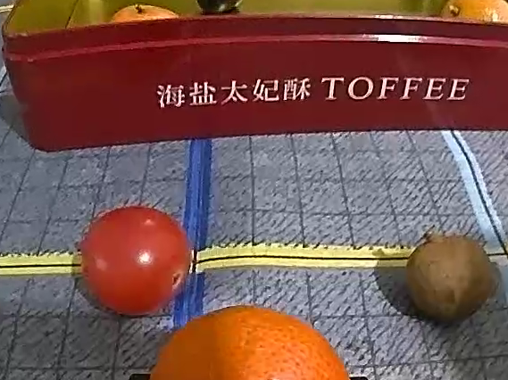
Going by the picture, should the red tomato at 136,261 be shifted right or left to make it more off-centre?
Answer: left
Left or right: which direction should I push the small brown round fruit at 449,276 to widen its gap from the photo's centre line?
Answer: right
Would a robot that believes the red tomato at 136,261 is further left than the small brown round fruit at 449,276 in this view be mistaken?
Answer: no
